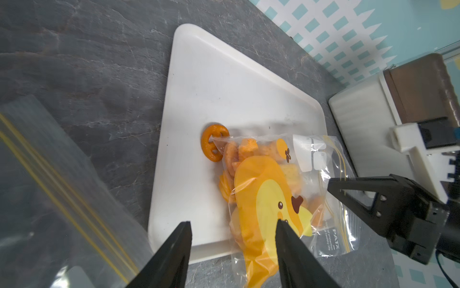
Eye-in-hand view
**Question:** What's the depth of the white tray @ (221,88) in this frame in m? Roughly is fine. Answer in JSON.
**Answer:** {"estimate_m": 0.24}

**Question:** to point at the white tray how must the gripper move in left right and up down
Report lengths in m. Roughly is fine. Answer in JSON. Count right and down as positive.
**Answer:** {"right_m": -0.02, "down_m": -0.04}

**Question:** Please report the left/right offset of the ziploc bag @ (278,170) from the gripper. Report lengths in m. Roughly is fine. Answer in JSON. Count right as positive.
**Answer:** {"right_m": 0.06}

